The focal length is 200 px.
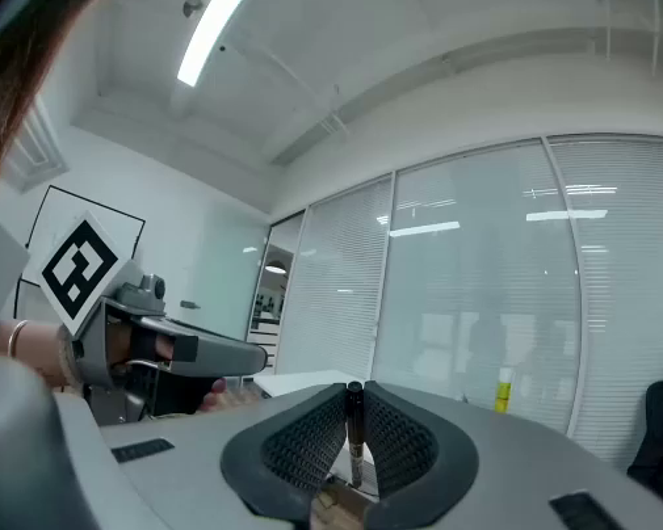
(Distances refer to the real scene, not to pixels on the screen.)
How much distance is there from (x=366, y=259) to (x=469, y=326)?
806 mm

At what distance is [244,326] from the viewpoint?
249.3 centimetres

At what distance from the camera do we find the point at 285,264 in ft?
8.039

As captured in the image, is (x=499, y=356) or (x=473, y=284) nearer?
(x=499, y=356)

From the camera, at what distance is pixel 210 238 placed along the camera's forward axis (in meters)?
2.337

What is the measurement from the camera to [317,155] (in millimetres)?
2512

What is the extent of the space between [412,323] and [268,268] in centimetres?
215.5

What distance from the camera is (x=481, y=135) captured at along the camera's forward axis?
1009mm

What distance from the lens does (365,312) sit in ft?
4.120

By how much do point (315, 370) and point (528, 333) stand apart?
1.387 meters

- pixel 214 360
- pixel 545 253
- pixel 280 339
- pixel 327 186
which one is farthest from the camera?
pixel 327 186

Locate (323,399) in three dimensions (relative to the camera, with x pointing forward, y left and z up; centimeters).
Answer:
(8.4, 0.6, -6.4)

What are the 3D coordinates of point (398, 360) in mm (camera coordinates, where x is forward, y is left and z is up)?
(996, -368, -539)

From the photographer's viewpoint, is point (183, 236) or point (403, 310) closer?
point (403, 310)

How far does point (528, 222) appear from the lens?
2.306 feet

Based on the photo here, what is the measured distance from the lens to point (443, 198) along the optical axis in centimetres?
110.5

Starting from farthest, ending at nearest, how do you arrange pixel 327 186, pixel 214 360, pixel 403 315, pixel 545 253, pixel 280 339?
pixel 327 186, pixel 280 339, pixel 403 315, pixel 545 253, pixel 214 360

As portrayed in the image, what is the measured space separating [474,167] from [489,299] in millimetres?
850

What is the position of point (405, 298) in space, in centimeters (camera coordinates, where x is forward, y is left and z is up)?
(109.0, -42.8, -19.4)

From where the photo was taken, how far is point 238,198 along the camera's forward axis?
8.635 feet

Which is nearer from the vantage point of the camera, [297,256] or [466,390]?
[466,390]

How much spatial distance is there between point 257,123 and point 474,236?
3.032 m

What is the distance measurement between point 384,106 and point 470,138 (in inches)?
50.34
